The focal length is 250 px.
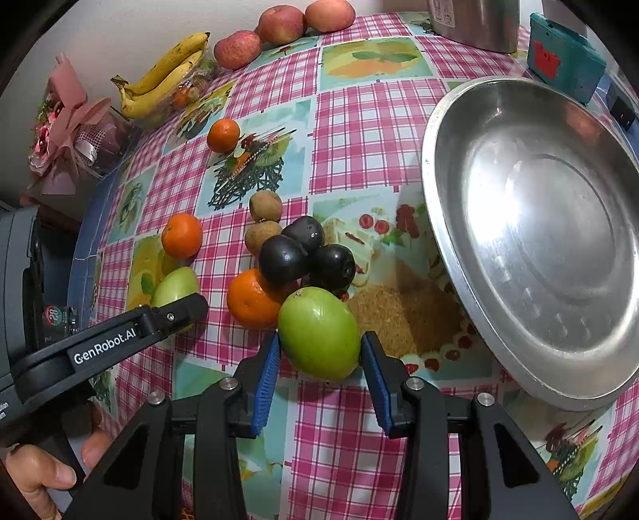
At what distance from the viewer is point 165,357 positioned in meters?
0.188

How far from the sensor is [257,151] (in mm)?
202

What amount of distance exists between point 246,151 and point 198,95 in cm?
23.6

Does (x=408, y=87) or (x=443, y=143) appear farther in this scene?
(x=408, y=87)

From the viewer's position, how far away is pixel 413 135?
0.152 metres

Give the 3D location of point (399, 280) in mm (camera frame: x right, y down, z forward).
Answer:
(47, 3, 137)

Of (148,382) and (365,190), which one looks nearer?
(365,190)

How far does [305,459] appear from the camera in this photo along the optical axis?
12.6cm

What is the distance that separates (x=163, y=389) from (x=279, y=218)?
0.625ft

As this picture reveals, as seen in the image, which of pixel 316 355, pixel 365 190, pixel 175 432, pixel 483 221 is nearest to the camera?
pixel 175 432

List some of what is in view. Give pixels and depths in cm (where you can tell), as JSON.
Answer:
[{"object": "steel plate", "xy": [451, 248], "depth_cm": 10.0}, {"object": "pink wrapped bouquet", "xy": [72, 132]}, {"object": "teal box", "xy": [563, 64]}]

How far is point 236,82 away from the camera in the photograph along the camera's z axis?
10.22 inches

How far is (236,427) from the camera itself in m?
0.061

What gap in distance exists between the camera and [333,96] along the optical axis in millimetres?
188

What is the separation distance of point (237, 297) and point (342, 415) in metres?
0.094

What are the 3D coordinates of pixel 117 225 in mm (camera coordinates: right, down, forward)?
(-324, -80, 291)

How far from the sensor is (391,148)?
0.156 meters
